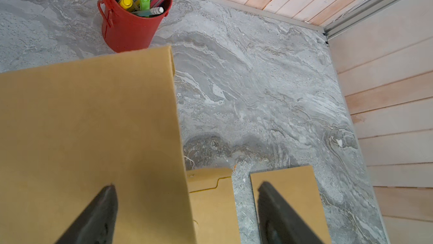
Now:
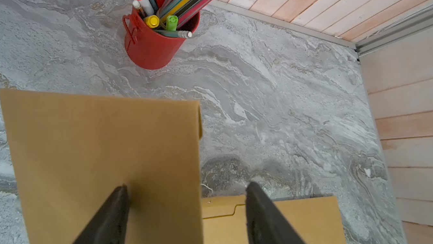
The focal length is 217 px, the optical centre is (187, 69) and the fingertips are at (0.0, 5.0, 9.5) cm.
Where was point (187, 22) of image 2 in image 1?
[160, 3]
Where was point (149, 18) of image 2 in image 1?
out of view
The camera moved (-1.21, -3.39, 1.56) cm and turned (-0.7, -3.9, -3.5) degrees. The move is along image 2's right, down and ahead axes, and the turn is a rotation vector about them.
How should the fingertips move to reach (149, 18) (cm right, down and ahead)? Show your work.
In image 1: out of view, so can't triangulate
Estimated depth ≈ 26.6 cm
Right of the camera ≈ -4.6 cm
Down from the camera ≈ -5.8 cm
From the fingertips = (right, down, depth) - fingertips = (-4.6, -5.8, 26.6) - (0.0, 5.0, 9.5) = (-4.6, -10.8, 17.1) cm
Is that point where the fingertips would close? no
